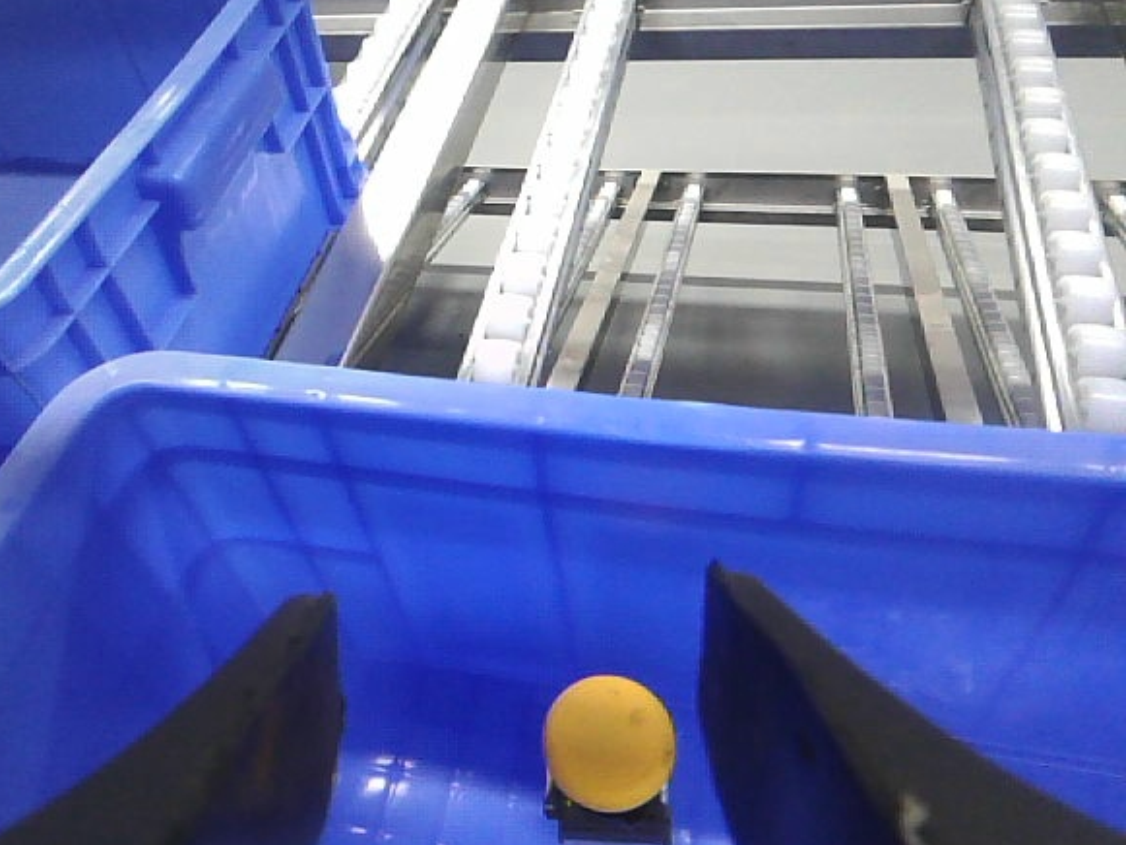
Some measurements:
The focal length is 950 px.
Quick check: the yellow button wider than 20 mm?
Yes.

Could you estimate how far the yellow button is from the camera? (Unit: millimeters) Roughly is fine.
About 268 mm.

